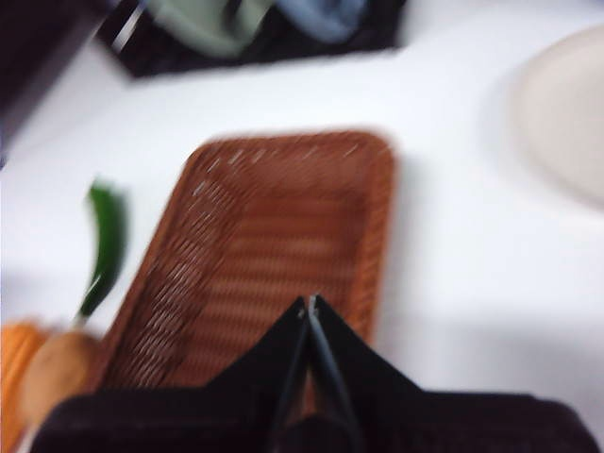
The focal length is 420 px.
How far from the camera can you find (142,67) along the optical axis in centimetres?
59.4

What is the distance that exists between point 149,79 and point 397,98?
370 millimetres

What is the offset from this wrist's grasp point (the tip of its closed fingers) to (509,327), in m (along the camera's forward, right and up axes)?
(0.171, 0.136, -0.041)

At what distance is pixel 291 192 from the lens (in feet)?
1.35

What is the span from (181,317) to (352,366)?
0.29 m

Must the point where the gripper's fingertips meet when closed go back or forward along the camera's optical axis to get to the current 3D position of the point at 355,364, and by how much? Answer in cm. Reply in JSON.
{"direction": "back", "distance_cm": 3.5}

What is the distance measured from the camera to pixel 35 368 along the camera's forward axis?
0.32 m

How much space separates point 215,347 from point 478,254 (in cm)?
22.1

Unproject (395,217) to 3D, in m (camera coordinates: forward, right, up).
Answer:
(0.371, 0.075, 0.007)

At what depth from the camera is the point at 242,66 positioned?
0.55 m

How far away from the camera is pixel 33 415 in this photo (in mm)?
309

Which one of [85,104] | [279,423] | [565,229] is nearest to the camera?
[279,423]

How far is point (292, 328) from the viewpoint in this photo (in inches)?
4.14

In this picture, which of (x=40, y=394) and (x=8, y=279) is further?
(x=8, y=279)

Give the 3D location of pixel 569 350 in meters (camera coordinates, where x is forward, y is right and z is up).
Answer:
(0.275, 0.167, -0.081)

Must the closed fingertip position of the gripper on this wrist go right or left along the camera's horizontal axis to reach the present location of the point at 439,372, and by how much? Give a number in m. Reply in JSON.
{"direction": "right", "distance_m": 0.088}

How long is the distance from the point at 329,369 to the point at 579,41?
0.42 meters

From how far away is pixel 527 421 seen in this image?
2.11 inches

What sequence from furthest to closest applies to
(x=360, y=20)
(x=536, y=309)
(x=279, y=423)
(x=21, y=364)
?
(x=360, y=20)
(x=21, y=364)
(x=536, y=309)
(x=279, y=423)

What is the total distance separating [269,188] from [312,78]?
6.72 inches

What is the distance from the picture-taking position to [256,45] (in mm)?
526

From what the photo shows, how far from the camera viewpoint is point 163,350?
13.17 inches

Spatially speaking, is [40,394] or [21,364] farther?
[21,364]

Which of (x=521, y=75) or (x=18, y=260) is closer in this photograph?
(x=521, y=75)

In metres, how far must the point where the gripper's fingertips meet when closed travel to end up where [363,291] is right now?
0.16

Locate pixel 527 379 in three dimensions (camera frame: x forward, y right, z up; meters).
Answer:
(0.275, 0.140, -0.099)

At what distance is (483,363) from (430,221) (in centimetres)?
12.0
